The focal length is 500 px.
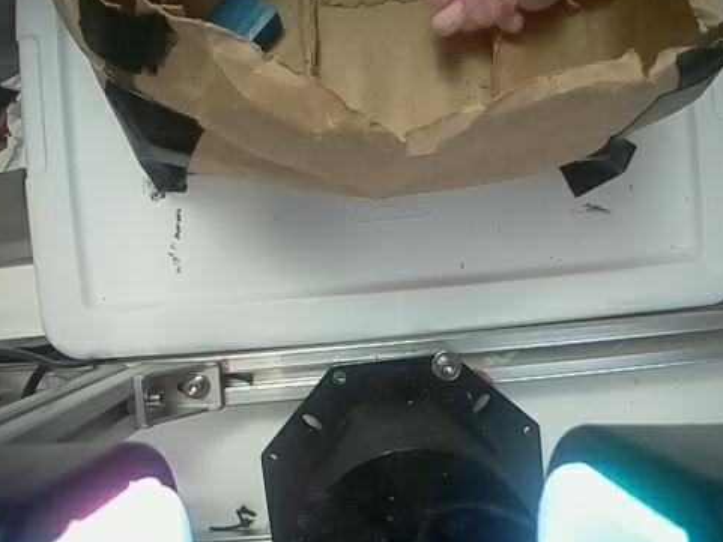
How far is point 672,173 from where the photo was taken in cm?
28.5

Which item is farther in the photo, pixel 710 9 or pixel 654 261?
pixel 654 261

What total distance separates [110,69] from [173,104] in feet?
0.079

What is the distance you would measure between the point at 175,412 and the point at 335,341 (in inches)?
4.29

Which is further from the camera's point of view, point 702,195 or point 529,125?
point 702,195

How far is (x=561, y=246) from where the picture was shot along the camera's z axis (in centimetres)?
28.6

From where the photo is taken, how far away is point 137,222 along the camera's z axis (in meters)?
0.302

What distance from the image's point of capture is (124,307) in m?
0.301

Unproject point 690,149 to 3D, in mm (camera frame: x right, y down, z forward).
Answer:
(191, -71, 285)

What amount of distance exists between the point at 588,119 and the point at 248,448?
0.876ft

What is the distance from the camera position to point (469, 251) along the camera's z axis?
0.950 feet

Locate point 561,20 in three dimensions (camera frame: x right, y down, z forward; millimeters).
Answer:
(110, -138, 274)

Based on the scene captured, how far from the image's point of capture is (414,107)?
0.903 feet

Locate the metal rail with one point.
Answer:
(283,380)

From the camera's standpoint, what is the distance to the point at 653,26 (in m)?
0.234

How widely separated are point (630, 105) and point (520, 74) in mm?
115

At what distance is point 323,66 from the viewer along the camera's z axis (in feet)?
0.895
